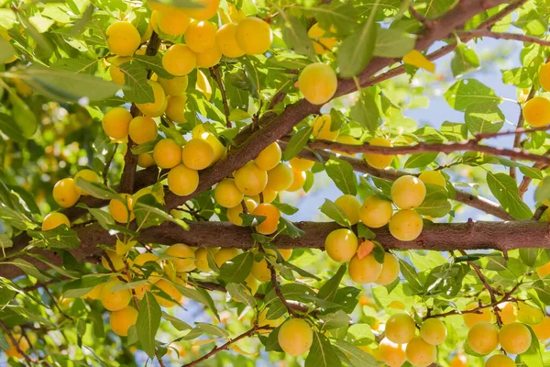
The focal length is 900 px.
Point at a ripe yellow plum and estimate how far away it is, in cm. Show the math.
Pixel: (317, 83)
Opposite edges: (315, 62), (320, 104)
Span in the image = √((320 − 315)² + (104 − 62)²) = 42 px
Actual span ≈ 2.8 cm
Depth = focal length × actual span ÷ span in the image = 900 × 2.8 ÷ 42 = 60.0 cm
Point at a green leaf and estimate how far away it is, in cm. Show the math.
Pixel: (148, 323)
Opposite edges: (148, 292), (148, 355)
Span in the image = 355 − 292 = 63 px
Actual span ≈ 4.9 cm
Depth = focal length × actual span ÷ span in the image = 900 × 4.9 ÷ 63 = 70.0 cm
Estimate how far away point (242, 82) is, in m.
0.74
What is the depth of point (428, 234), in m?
0.73
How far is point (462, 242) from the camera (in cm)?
72.7
